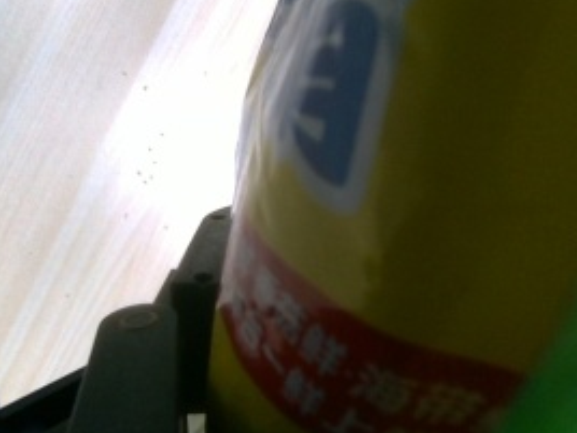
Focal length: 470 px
Tell me the distance between the camera and the spot at column 22, row 322. I need it in centimetres. -> 23.2 centimetres
Quick one: depth of the spot at column 67, row 386? I need it in centimetres. -> 7.3 centimetres
Could you work out the distance between the spot at column 54, row 7 and the packet at pixel column 438, row 166? I need it in centimetres. -> 18.5 centimetres
